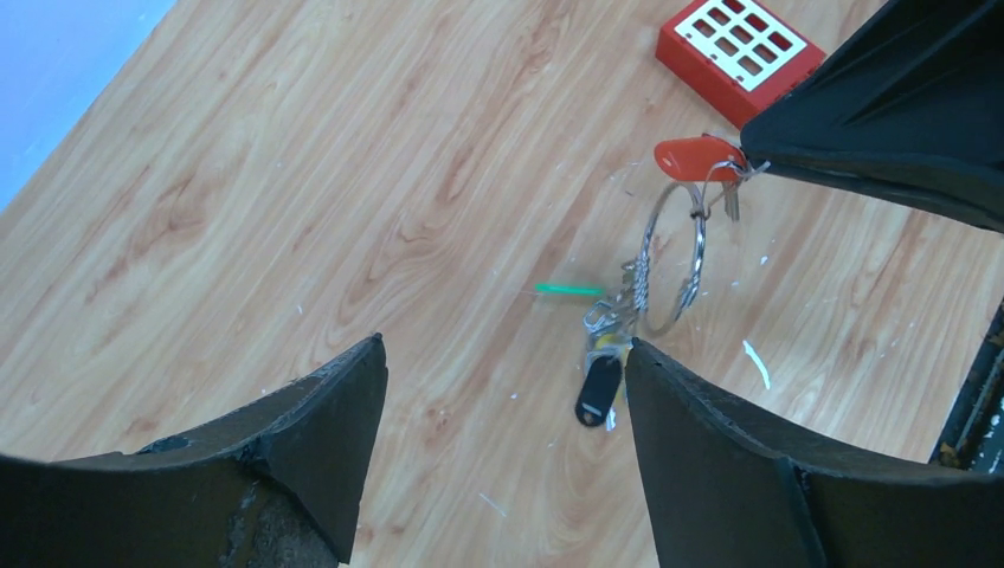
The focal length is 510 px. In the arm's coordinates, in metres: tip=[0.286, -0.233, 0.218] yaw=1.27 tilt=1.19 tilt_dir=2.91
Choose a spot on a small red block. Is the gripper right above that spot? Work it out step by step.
Small red block: pixel (737, 53)
Spot straight below the gripper: (559, 401)
Gap right in the picture: about 0.132 m
Gap up in the picture: about 0.233 m
Picture right, in the arm's axes = (cos(yaw), sin(yaw)) = (cos(1.27), sin(1.27)) = (0.296, 0.955)
Picture up, in the arm's axes = (-sin(yaw), cos(yaw)) = (-0.955, 0.296)
Move = gap right * picture right + gap up * picture up = 0.132 * (0.296, 0.955) + 0.233 * (-0.955, 0.296) = (-0.183, 0.195) m
Target = tip + move = (0.286, -0.233) + (-0.183, 0.195) = (0.103, -0.038) m
Length of the move = sqrt((-0.183)^2 + 0.195^2) = 0.267 m
Lined up (within 0.02 m)? 0.267 >= 0.02, so no
